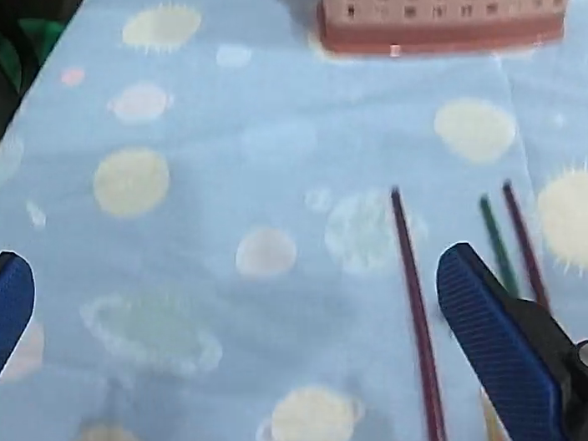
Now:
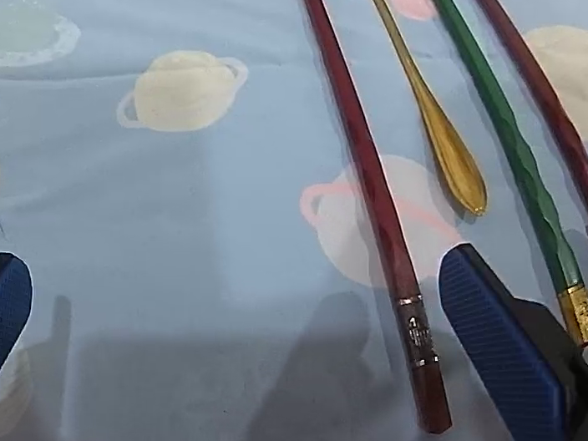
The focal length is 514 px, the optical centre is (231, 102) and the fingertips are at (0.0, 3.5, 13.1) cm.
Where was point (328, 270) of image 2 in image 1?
out of view
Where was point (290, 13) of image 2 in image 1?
[403, 357]
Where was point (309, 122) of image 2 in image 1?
out of view
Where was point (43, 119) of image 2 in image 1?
[189, 427]
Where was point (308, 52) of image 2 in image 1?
[414, 394]
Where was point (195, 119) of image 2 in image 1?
out of view
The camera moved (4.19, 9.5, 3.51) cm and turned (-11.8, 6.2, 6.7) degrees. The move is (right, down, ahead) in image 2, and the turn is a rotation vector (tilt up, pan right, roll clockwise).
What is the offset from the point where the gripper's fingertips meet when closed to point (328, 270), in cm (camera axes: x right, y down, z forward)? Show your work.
Same point in image 1: out of view, so can't triangulate
Estimated depth ~ 14.0 cm
Right of the camera ~ 2.8 cm
Down from the camera ~ 4.8 cm
From the fingertips = (right, down, depth) - fingertips = (2.8, 4.8, 14.0) - (0.0, 3.5, 13.1) = (2.8, 1.3, 0.9) cm
If I closed now, would that point be between the fingertips? maybe
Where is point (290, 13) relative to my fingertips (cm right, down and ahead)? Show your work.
Same point in image 1: (403, 357)
Lens distortion: too large to triangulate
Estimated depth ~ 19.0 cm
Right of the camera = (x - centre x) * depth / focal length = (290 - 231) * 19.0 / 514 = 2.2 cm
Down from the camera = (y - centre y) * depth / focal length = (13 - 102) * 19.0 / 514 = -3.3 cm
From the fingertips = (right, down, depth) - fingertips = (2.2, -3.3, 19.0) - (0.0, 3.5, 13.1) = (2.2, -6.8, 5.9) cm
If I closed now, would that point be between the fingertips? no
